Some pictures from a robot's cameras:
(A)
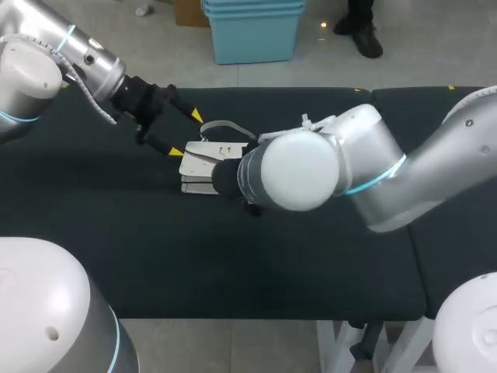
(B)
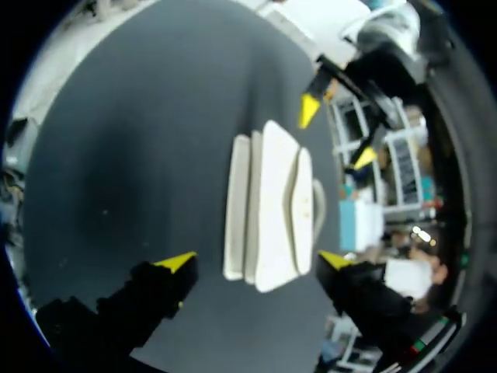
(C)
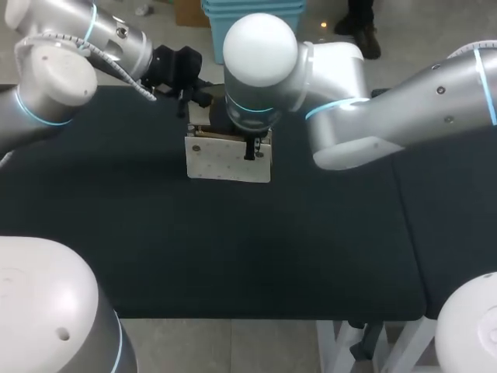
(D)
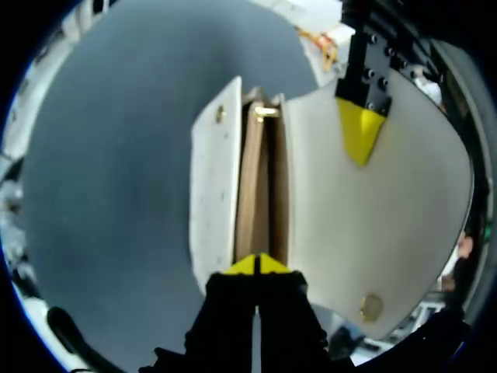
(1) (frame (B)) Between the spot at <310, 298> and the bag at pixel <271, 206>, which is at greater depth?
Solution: the spot at <310, 298>
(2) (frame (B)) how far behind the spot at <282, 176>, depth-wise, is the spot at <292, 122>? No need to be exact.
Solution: 6 inches
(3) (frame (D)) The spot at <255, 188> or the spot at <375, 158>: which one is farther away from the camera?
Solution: the spot at <255, 188>
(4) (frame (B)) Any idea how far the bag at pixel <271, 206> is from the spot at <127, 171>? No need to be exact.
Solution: 6 inches
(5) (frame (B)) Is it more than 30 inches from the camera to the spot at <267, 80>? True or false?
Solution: false
